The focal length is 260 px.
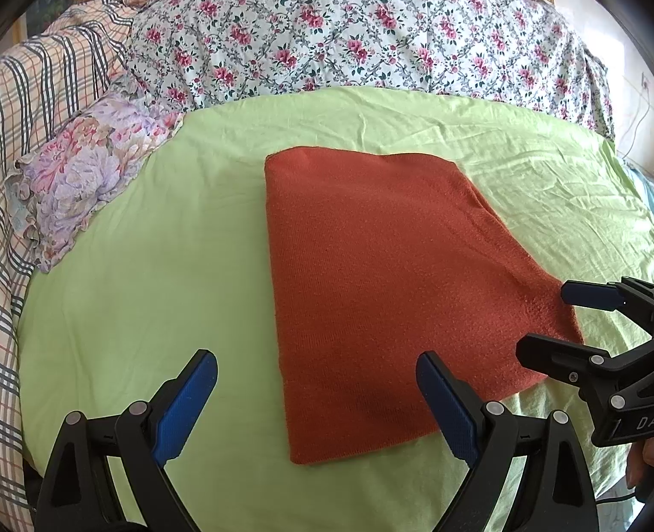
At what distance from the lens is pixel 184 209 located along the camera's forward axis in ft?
1.045

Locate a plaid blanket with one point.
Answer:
[4, 162]

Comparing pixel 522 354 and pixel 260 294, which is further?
pixel 260 294

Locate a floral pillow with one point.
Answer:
[86,179]

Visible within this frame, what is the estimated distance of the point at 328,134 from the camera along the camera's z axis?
39.6cm

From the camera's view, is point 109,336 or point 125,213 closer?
point 109,336

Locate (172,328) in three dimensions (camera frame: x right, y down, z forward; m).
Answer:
(-0.139, 0.055, 0.203)

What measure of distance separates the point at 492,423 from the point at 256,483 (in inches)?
5.92

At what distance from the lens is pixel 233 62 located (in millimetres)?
412

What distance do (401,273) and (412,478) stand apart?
145 mm

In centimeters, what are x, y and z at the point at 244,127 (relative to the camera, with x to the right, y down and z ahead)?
(-15.0, -26.0, 42.9)

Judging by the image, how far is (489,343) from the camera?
0.501ft

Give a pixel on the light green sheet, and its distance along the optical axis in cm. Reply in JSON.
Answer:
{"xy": [150, 291], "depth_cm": 23.2}

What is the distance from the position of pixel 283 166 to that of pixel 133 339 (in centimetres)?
23.8

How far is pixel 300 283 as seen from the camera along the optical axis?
7.25 inches

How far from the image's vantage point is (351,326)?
6.50 inches

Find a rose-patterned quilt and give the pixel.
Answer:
(364, 42)

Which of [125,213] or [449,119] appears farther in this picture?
[449,119]

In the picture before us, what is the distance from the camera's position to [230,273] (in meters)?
0.240

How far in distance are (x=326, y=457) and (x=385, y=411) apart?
1.80 inches

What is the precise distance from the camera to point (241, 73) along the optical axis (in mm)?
435

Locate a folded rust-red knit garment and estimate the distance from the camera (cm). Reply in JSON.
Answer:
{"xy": [382, 287], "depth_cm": 18.1}
